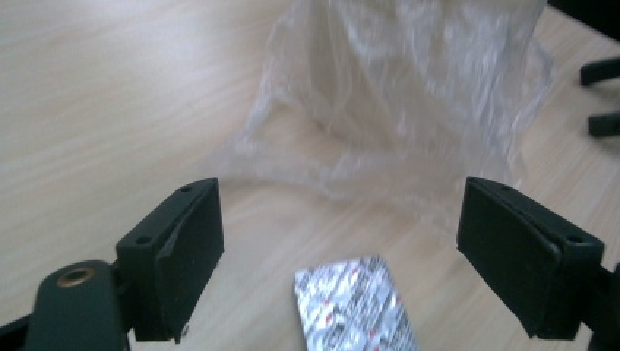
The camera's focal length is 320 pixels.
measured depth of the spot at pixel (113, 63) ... 262 millimeters
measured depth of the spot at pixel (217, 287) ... 177 millimeters
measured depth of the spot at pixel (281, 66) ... 241 millimeters
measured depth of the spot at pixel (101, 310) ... 53 millimeters
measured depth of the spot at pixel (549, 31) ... 411 millimeters
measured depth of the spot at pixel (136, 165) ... 212 millimeters
